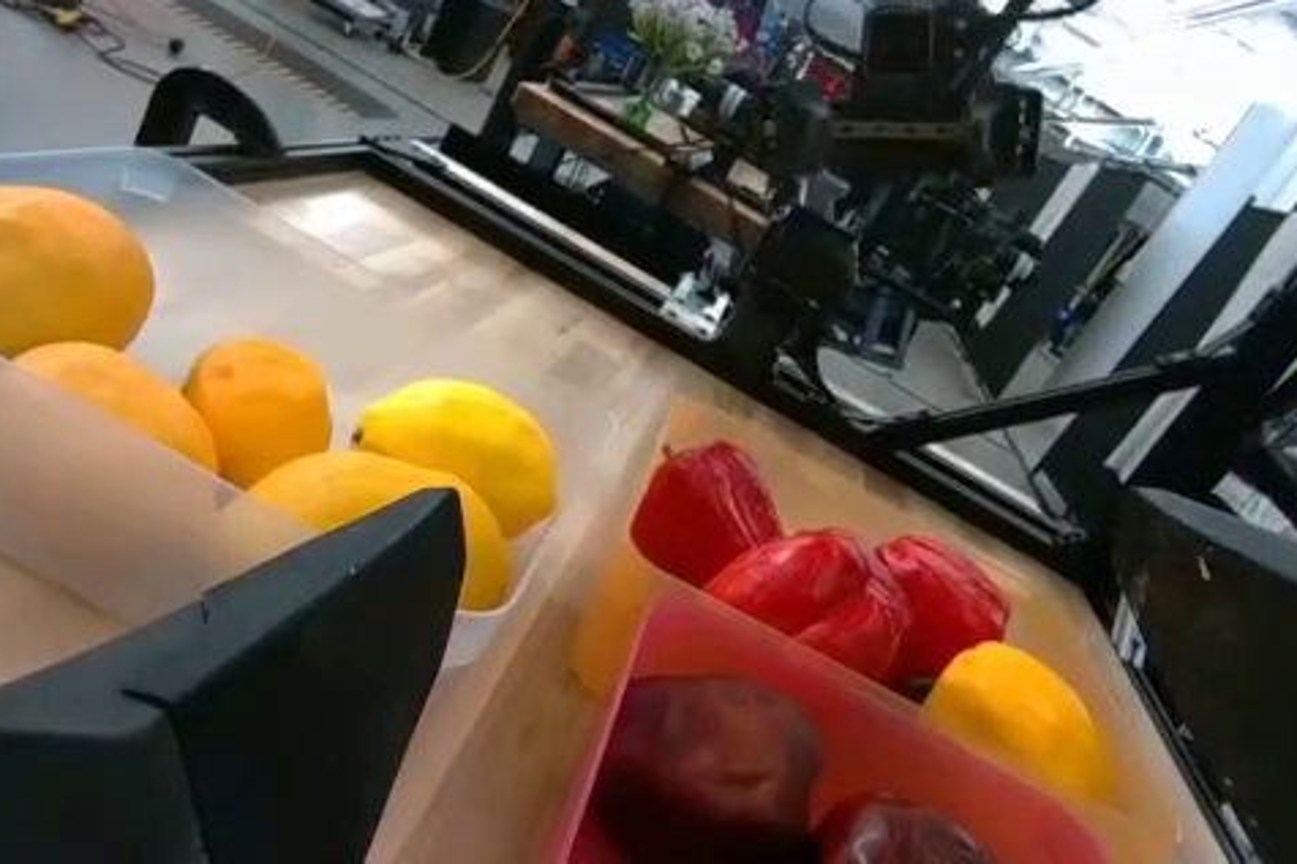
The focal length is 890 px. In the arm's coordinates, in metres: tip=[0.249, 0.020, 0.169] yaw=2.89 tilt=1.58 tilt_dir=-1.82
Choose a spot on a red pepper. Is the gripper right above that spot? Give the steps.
Red pepper: pixel (704, 513)
Going straight down, the gripper lands: below the image
Error right in the image ≈ 0.054 m
Error up in the image ≈ 0.282 m
Image right, in the arm's axes = (cos(yaw), sin(yaw)) = (cos(2.89), sin(2.89)) = (-0.969, 0.249)
Image up, in the arm's axes = (-sin(yaw), cos(yaw)) = (-0.249, -0.969)
Move = error right × image right + error up × image up = 0.054 × (-0.969, 0.249) + 0.282 × (-0.249, -0.969) = (-0.123, -0.260) m
New position = tip + move = (0.249, 0.020) + (-0.123, -0.260) = (0.126, -0.240) m
Distance to move = √((-0.123)² + (-0.260)²) = 0.288 m
Lined up (within 0.02 m)? 0.288 ≥ 0.02, so no
